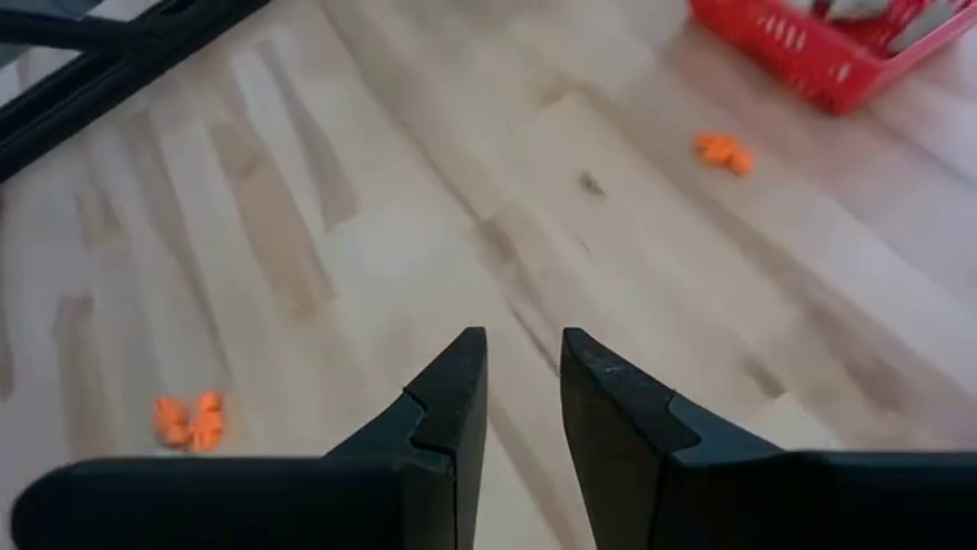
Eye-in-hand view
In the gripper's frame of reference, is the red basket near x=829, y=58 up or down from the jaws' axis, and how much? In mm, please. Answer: The up/down offset of the red basket near x=829, y=58 from the tool axis, in the gripper's own frame, is 69 mm up.
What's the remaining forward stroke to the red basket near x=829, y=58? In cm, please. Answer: The gripper's remaining advance to be level with the red basket near x=829, y=58 is 18 cm.
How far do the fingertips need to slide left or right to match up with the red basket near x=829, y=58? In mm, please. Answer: The left/right displacement of the red basket near x=829, y=58 relative to the tool tip is 164 mm to the right.
